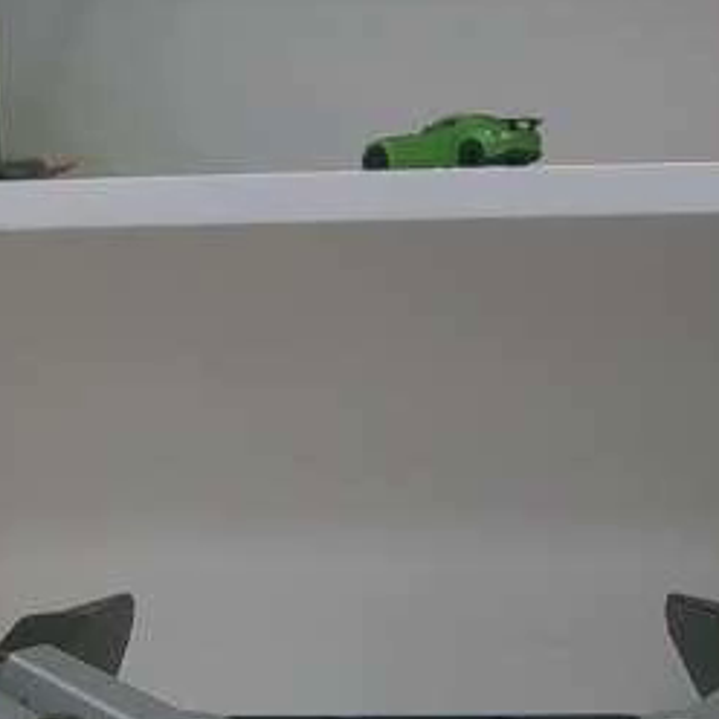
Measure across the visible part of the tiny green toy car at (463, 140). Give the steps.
True size: about 7.6 cm
Opposite edges: (368, 143), (539, 139)
Size in pixels = sqrt((539 - 368)^2 + (143 - 139)^2) = 171 px
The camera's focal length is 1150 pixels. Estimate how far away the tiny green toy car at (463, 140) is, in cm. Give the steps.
Depth = focal length * true size / size in pixels = 1150 * 7.6 / 171 = 51.1 cm
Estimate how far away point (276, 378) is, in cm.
66.5
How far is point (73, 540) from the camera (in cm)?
68.9
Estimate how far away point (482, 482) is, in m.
0.67
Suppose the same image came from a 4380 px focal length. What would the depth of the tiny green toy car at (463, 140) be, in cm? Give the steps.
Depth = focal length * true size / size in pixels = 4380 * 7.6 / 171 = 194.7 cm
